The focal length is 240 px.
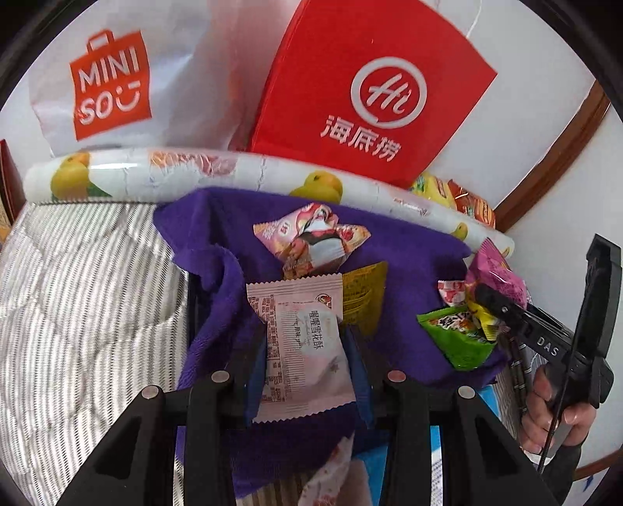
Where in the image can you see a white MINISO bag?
[113, 86]

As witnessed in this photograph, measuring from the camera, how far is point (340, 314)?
129 millimetres

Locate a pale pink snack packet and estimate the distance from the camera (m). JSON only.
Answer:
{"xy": [302, 343], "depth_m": 0.122}

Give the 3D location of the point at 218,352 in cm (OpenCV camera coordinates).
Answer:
(-5.3, 4.9, 13.1)

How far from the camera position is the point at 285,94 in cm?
18.0

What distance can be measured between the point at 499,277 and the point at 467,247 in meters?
0.15

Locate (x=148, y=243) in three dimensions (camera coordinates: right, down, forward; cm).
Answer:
(-13.6, -2.3, 17.2)

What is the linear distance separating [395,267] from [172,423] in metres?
0.26

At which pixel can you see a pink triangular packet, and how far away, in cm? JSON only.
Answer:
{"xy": [312, 241], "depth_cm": 15.3}

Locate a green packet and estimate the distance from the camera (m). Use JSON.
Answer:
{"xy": [456, 339], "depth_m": 0.193}

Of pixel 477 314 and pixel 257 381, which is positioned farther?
pixel 477 314

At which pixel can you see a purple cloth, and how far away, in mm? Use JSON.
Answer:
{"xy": [218, 280], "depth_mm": 150}

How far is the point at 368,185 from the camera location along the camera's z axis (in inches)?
9.19

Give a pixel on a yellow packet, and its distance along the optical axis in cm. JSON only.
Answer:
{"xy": [364, 296], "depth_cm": 15.2}

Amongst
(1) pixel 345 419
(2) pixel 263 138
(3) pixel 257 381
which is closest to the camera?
(3) pixel 257 381

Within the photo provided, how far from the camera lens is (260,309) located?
130mm

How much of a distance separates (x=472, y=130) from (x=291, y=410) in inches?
20.68

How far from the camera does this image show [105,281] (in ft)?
0.46

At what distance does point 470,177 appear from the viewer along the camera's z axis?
0.43 m

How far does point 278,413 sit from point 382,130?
272mm

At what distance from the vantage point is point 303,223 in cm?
18.3

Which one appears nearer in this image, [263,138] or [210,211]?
[210,211]

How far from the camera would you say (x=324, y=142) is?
0.764 feet
